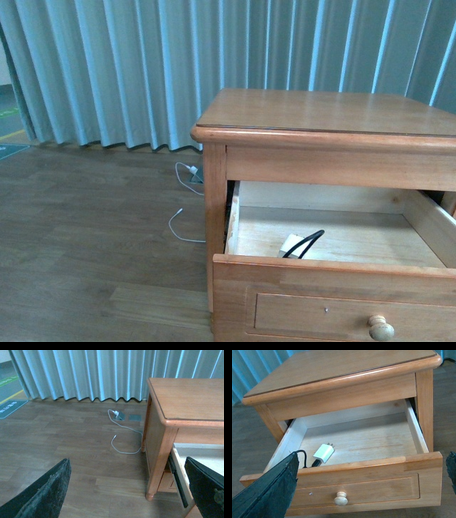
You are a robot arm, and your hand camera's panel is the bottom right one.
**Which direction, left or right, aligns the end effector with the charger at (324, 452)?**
Going by the photo, left.

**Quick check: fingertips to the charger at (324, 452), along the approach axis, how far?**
Estimated 287 mm.

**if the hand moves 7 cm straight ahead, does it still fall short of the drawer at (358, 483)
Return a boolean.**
true

